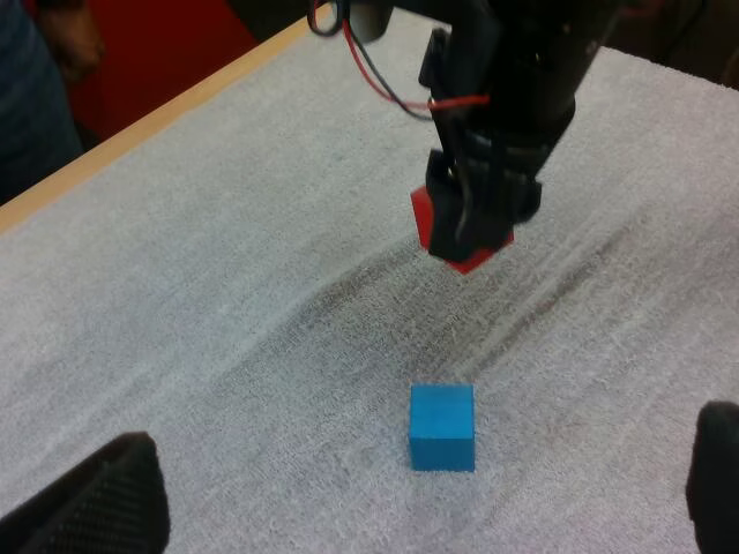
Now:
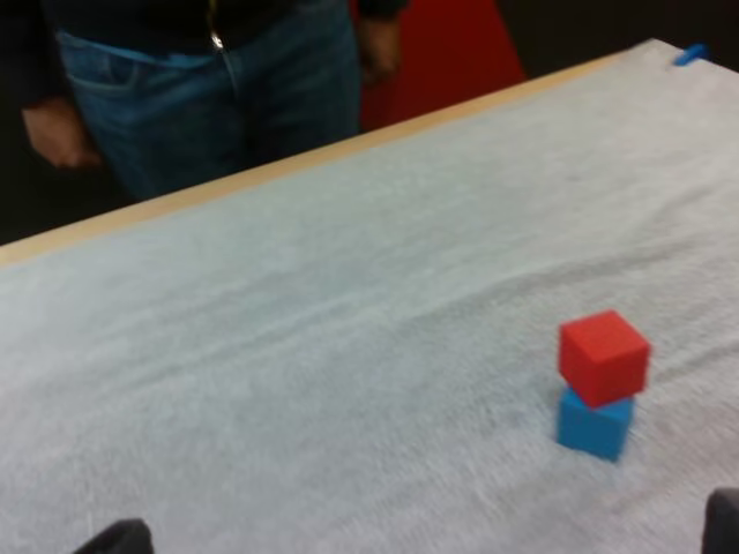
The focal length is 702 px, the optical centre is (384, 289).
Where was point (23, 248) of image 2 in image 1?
out of view
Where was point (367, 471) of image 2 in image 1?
out of view
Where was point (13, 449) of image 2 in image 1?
out of view
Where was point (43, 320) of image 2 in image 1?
out of view
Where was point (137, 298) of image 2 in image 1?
out of view
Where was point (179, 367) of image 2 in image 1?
out of view
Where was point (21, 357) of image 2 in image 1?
out of view
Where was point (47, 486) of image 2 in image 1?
out of view
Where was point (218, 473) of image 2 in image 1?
out of view
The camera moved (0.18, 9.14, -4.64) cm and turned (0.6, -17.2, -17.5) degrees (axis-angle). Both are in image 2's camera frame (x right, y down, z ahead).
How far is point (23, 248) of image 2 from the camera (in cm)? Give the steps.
Match in image 1: out of view, so can't triangulate
Depth ≈ 65.4 cm
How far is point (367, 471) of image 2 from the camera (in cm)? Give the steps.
Match in image 1: out of view, so can't triangulate
Depth ≈ 43.5 cm
